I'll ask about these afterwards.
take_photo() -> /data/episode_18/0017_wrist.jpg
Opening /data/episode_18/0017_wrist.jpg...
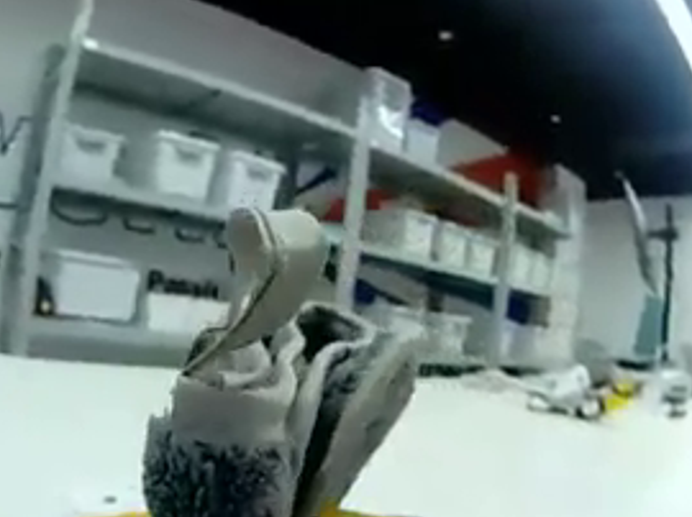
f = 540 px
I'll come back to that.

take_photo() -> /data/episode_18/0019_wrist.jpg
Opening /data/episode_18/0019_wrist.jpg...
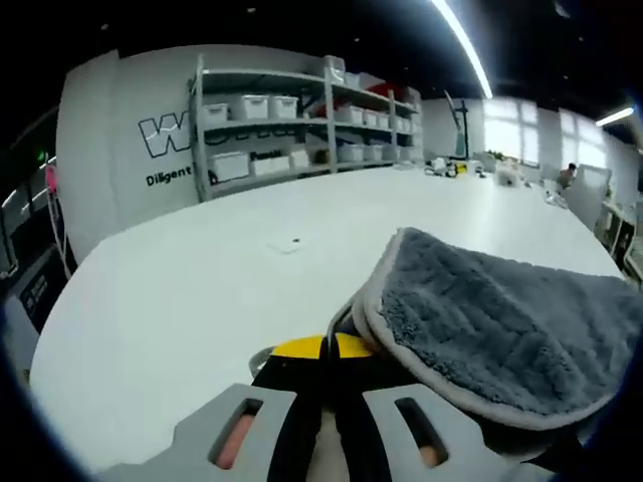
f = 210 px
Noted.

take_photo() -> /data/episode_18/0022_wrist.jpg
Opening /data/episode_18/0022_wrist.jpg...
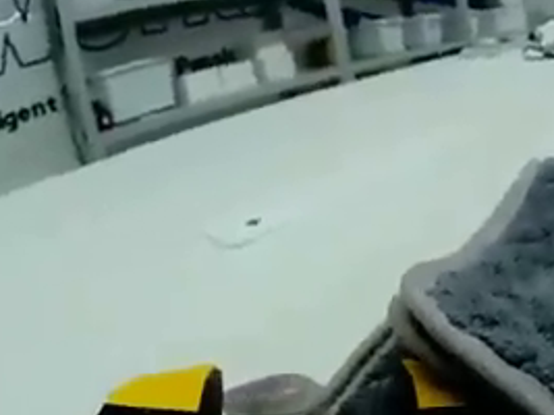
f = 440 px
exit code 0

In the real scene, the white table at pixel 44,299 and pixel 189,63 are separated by 8.3 ft, point to point.
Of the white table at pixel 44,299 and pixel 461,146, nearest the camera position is the white table at pixel 44,299.
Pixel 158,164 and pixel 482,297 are 1.9 ft apart.
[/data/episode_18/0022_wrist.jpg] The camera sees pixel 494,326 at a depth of 0.3 ft.
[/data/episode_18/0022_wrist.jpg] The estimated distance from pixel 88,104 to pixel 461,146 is 5.6 ft.
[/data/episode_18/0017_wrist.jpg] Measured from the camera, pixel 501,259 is 12.3 ft away.
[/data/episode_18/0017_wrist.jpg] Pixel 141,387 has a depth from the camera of 2.5 ft.
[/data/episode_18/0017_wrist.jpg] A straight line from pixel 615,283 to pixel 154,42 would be 16.3 ft long.
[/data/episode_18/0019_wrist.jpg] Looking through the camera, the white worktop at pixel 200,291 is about 0.7 ft away.
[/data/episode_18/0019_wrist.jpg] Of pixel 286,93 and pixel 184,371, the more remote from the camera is pixel 286,93.
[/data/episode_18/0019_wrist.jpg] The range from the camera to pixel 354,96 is 9.0 ft.
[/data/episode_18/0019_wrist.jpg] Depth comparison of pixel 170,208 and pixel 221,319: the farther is pixel 170,208.
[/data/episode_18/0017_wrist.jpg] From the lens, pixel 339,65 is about 12.0 ft away.
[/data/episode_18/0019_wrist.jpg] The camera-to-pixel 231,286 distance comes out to 0.7 ft.
